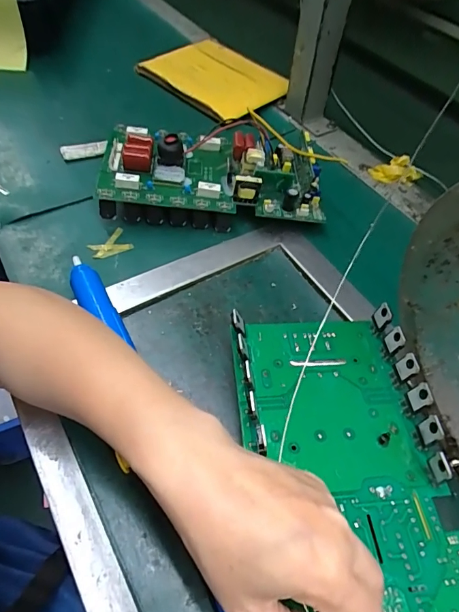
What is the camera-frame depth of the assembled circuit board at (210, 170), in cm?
42.6
